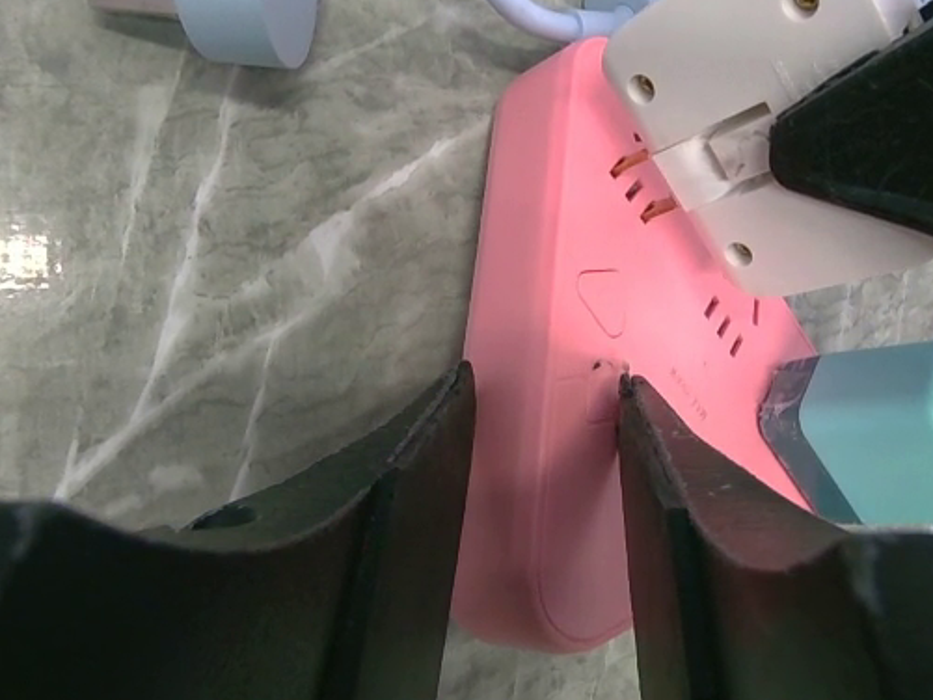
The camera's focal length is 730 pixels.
Q: Is a rightward sweep from the image centre the one that risks meeting the teal adapter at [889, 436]?
A. no B. yes
A: B. yes
Q: Does nudging the pink power strip on its left side, as the camera sees it, move it farther or closer, relative to the teal adapter?
A. farther B. closer
A: B. closer
